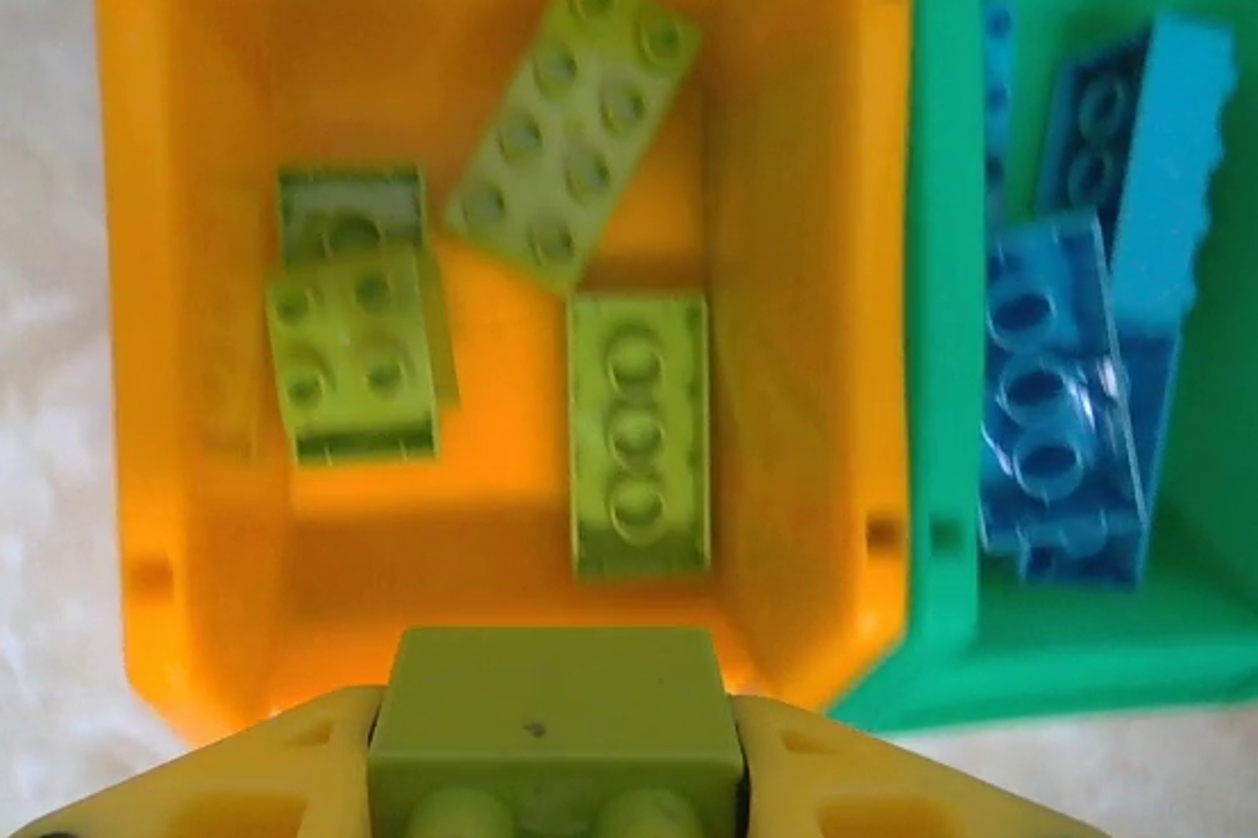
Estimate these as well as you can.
Wiping the photo from its left edge toward its right edge, which gets reached sooner, the green brick located at (636,344) or the blue brick located at (1059,468)?
a) the green brick
b) the blue brick
a

Does dragging the orange container located at (303,14) leftward take it away from the middle of the image?
a) no
b) yes
b

From the viewpoint of someone looking back toward the camera, is the light green lego located at (600,76) right of the blue brick located at (1059,468)?
a) yes
b) no
a

